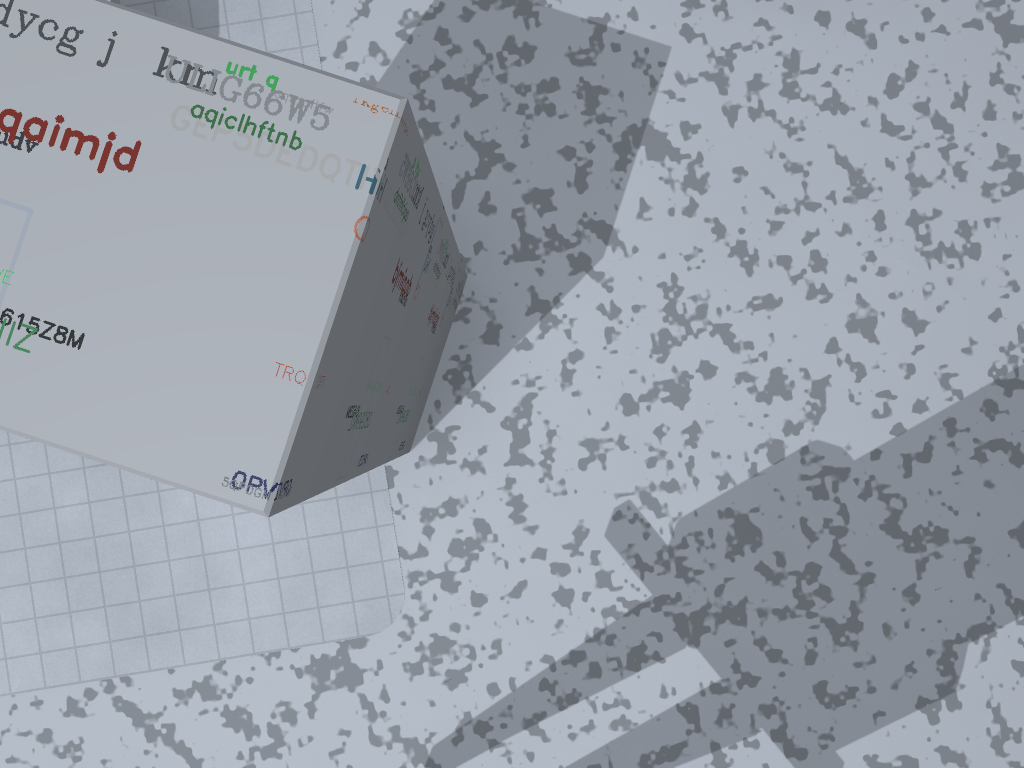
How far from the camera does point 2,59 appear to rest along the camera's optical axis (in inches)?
5.17

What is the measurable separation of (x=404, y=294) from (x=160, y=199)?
0.214 feet

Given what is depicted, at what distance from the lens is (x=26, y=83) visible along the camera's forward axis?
5.17 inches

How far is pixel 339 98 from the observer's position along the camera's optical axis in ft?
0.431

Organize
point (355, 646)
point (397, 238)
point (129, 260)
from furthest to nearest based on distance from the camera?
point (355, 646) > point (397, 238) > point (129, 260)

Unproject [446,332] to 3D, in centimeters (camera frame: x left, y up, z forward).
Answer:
(2.3, 1.8, 30.5)

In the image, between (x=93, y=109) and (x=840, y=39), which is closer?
(x=93, y=109)

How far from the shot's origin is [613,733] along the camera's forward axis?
1.027ft

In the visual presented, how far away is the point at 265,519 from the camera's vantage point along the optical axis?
0.314 m

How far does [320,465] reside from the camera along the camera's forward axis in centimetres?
15.8

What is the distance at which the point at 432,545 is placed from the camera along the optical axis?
0.314 meters

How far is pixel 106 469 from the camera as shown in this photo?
1.032 ft

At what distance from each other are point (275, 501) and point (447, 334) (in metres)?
0.183

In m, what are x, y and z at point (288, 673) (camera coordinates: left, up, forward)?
(0.080, -0.103, 0.313)

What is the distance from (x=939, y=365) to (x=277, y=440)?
10.44 inches

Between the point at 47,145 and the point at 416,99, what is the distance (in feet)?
0.663

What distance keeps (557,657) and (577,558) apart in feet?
0.118

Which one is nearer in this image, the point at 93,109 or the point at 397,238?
the point at 93,109

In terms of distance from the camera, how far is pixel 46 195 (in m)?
0.131

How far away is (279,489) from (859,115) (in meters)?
0.271

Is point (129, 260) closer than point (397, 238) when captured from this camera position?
Yes

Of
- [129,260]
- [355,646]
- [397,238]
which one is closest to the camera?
[129,260]

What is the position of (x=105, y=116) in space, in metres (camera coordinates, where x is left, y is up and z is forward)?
(0.061, 0.040, 0.131)
